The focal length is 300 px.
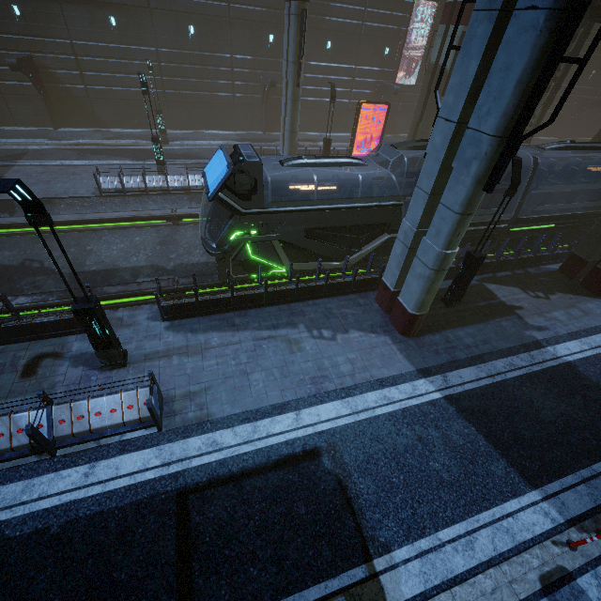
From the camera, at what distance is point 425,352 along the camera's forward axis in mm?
10469

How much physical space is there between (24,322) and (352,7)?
34.2 metres

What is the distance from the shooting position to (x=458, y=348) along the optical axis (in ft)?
35.2

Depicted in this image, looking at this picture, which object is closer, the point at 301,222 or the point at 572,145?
the point at 301,222

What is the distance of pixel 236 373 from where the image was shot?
30.1 ft

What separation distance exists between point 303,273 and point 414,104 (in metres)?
31.5

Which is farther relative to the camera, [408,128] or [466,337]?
[408,128]

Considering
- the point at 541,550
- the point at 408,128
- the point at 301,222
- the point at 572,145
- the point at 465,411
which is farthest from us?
the point at 408,128

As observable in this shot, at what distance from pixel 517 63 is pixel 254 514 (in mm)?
10696

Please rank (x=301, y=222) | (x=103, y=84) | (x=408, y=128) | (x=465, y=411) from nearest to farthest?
1. (x=465, y=411)
2. (x=301, y=222)
3. (x=103, y=84)
4. (x=408, y=128)

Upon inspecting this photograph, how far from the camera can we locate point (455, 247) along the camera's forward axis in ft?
28.1

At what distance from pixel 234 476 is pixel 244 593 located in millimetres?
2044

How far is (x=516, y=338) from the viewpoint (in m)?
11.4

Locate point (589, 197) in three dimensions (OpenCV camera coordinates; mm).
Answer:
(17507, -6234, 18219)

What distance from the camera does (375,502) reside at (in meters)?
6.93

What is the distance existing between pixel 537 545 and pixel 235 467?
6923 millimetres

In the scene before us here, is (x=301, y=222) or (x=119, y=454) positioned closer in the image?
(x=119, y=454)

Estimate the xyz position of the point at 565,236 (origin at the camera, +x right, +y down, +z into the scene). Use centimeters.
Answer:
(1513, -367, 1714)

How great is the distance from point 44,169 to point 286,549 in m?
24.6

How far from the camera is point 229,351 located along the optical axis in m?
9.77

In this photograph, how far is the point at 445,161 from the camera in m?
8.06

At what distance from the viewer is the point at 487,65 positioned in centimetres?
670

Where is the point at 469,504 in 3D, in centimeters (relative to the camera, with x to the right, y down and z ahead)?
(396, 480, 707)
